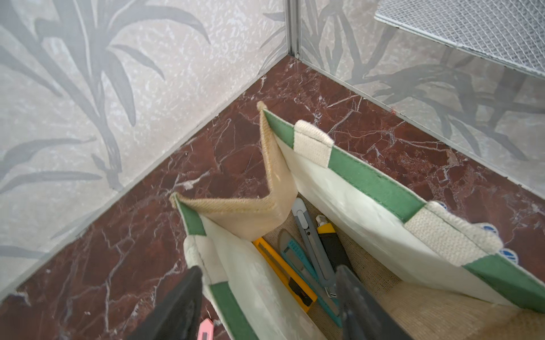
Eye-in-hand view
Prompt: Would the gripper still be short of the pouch at <377, 186> after advancing 2 in in the direction it points?
Response: yes

Prompt: In the image from the wrist camera, what shift lines the gripper up on the pouch at <377, 186>?
Response: 3.4 in right; 0.3 in up

